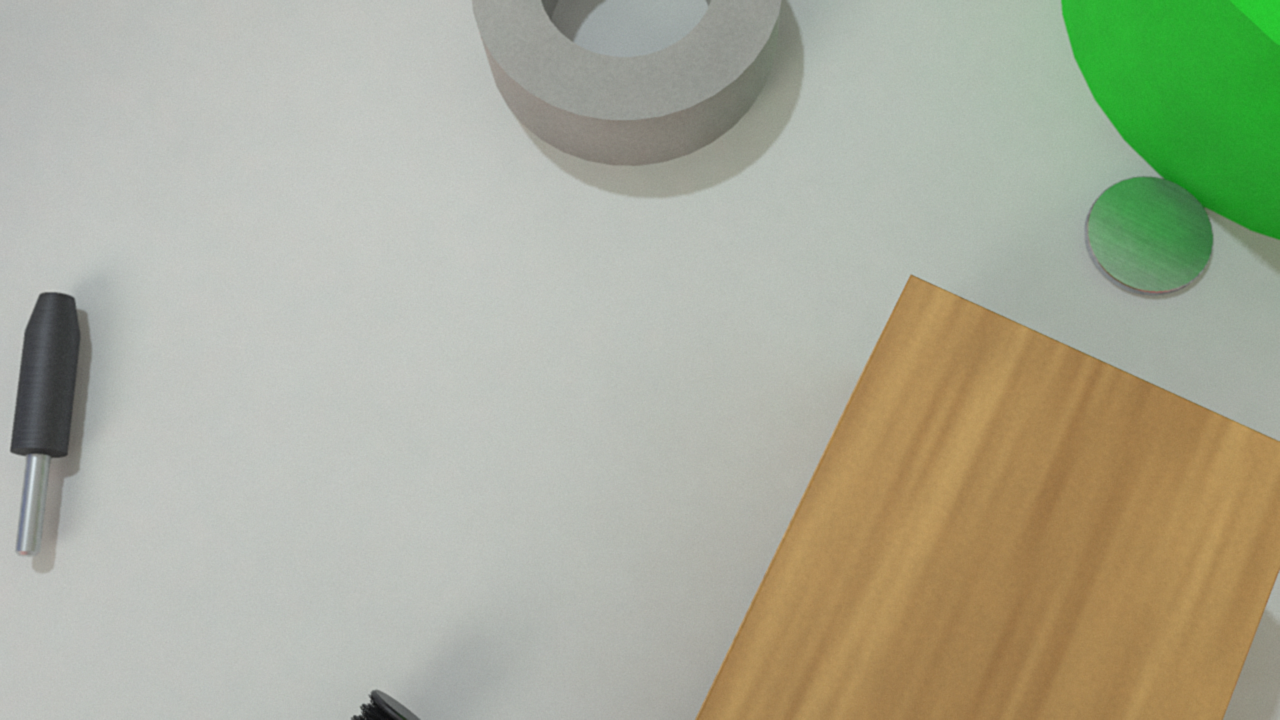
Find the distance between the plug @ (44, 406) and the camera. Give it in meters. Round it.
0.22m from the camera.
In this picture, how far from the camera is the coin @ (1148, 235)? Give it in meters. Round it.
Approximately 0.23m.
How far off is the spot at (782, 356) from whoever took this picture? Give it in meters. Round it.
Its depth is about 0.23m.
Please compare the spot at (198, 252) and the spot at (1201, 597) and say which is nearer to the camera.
The spot at (1201, 597), it seems.
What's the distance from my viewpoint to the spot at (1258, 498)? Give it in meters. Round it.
Its depth is about 0.17m.
